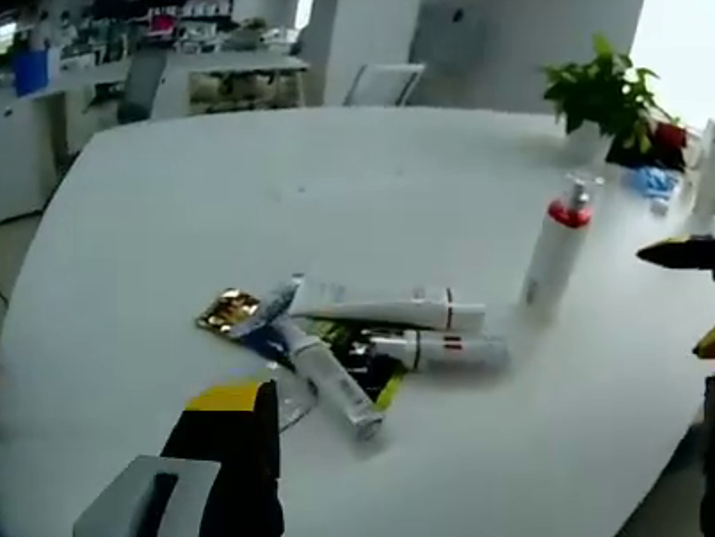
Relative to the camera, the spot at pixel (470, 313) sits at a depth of 35 cm.
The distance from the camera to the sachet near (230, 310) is 37 cm.
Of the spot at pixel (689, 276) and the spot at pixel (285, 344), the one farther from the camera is the spot at pixel (689, 276).
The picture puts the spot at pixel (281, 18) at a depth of 562 cm.
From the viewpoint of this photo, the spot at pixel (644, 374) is 29 cm away.
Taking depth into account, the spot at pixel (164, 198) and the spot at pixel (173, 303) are 26 cm apart.
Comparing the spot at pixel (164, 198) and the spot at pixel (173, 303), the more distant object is the spot at pixel (164, 198).
